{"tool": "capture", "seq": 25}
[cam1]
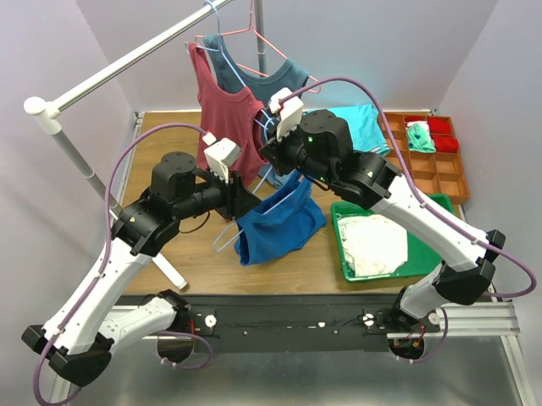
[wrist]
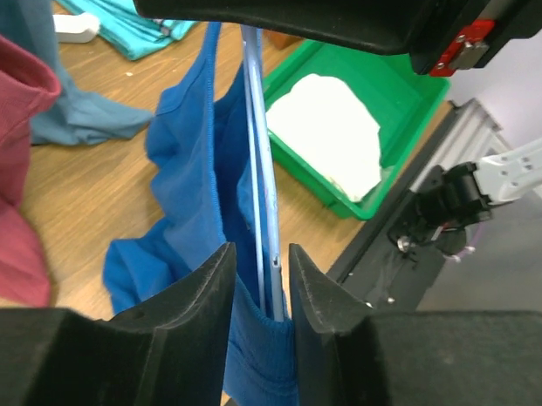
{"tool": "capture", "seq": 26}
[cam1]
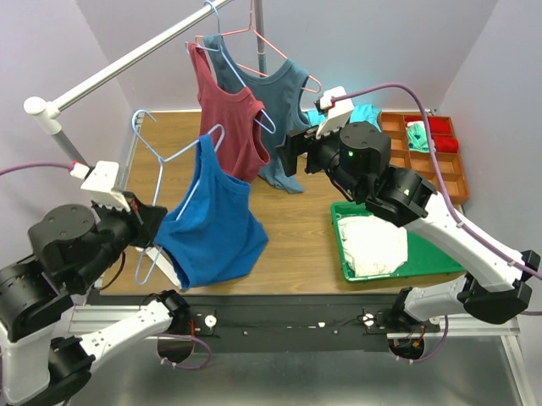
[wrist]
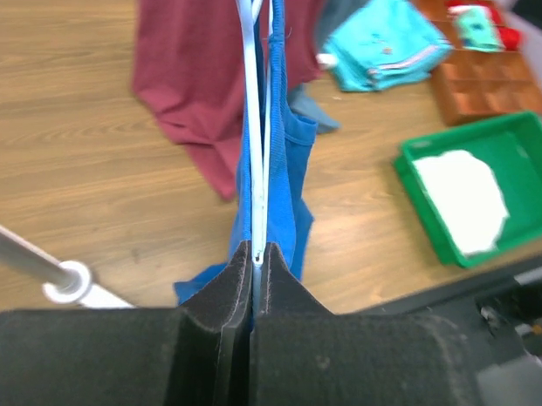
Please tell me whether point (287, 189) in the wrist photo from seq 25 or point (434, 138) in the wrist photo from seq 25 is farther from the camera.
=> point (434, 138) in the wrist photo from seq 25
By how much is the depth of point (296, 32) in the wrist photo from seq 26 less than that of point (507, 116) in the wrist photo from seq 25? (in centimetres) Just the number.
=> 30.4
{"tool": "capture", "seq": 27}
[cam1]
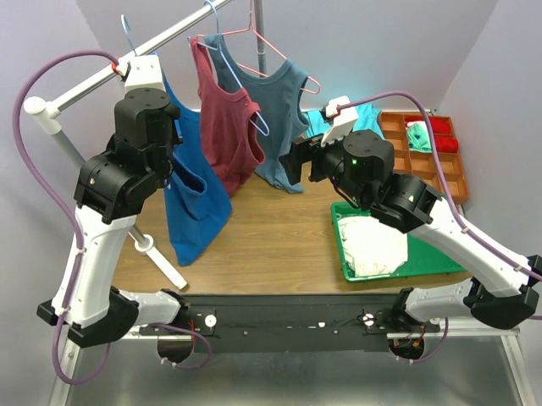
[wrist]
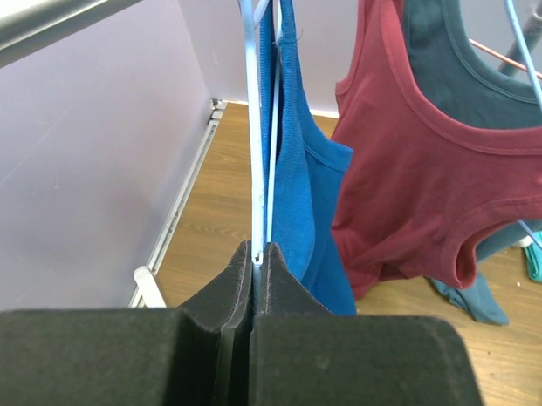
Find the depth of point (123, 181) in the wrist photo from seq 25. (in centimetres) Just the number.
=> 44.6
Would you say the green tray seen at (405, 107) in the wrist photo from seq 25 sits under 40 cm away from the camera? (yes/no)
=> no
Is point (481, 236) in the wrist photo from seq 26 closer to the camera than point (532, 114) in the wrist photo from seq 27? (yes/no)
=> no
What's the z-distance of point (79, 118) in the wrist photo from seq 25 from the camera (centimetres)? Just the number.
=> 42.1
